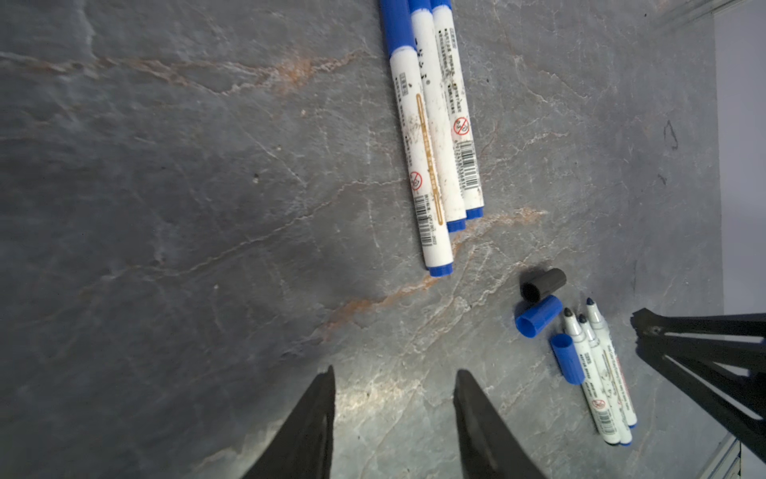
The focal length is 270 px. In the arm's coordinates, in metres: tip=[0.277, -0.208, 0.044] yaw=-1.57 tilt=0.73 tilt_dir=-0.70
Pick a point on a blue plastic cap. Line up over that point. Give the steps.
Blue plastic cap: at (440, 272)
Spot straight below the gripper: (350, 361)
Error right in the image ≈ 0.043 m
Error up in the image ≈ 0.037 m
Image right, in the arm's axes = (cos(yaw), sin(yaw)) = (cos(-1.57), sin(-1.57)) = (0.001, -1.000)
Image up, in the arm's axes = (-sin(yaw), cos(yaw)) = (1.000, 0.001)
Move = error right × image right + error up × image up = 0.043 × (0.001, -1.000) + 0.037 × (1.000, 0.001) = (0.037, -0.043) m
New position = tip + move = (0.277, -0.208) + (0.037, -0.043) = (0.314, -0.251) m
Length of the move = √(0.037² + (-0.043)²) = 0.057 m
Lined up already (within 0.02 m)? 0.057 ≥ 0.02, so no
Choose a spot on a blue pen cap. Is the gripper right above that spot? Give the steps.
Blue pen cap: at (397, 24)
Spot straight below the gripper: (350, 361)
Error right in the image ≈ 0.016 m
Error up in the image ≈ 0.145 m
Image right, in the arm's axes = (cos(yaw), sin(yaw)) = (cos(-1.57), sin(-1.57)) = (0.001, -1.000)
Image up, in the arm's axes = (-sin(yaw), cos(yaw)) = (1.000, 0.001)
Move = error right × image right + error up × image up = 0.016 × (0.001, -1.000) + 0.145 × (1.000, 0.001) = (0.145, -0.016) m
New position = tip + move = (0.277, -0.208) + (0.145, -0.016) = (0.422, -0.224) m
Length of the move = √(0.145² + (-0.016)²) = 0.146 m
Lined up (within 0.02 m)? 0.146 ≥ 0.02, so no
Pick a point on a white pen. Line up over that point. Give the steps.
White pen: at (597, 320)
Spot straight below the gripper: (350, 361)
Error right in the image ≈ 0.204 m
Error up in the image ≈ -0.003 m
Image right, in the arm's axes = (cos(yaw), sin(yaw)) = (cos(-1.57), sin(-1.57)) = (0.001, -1.000)
Image up, in the arm's axes = (-sin(yaw), cos(yaw)) = (1.000, 0.001)
Move = error right × image right + error up × image up = 0.204 × (0.001, -1.000) + (-0.003) × (1.000, 0.001) = (-0.003, -0.204) m
New position = tip + move = (0.277, -0.208) + (-0.003, -0.204) = (0.274, -0.412) m
Length of the move = √((-0.003)² + (-0.204)²) = 0.204 m
Lined up already (within 0.02 m)? 0.204 ≥ 0.02, so no
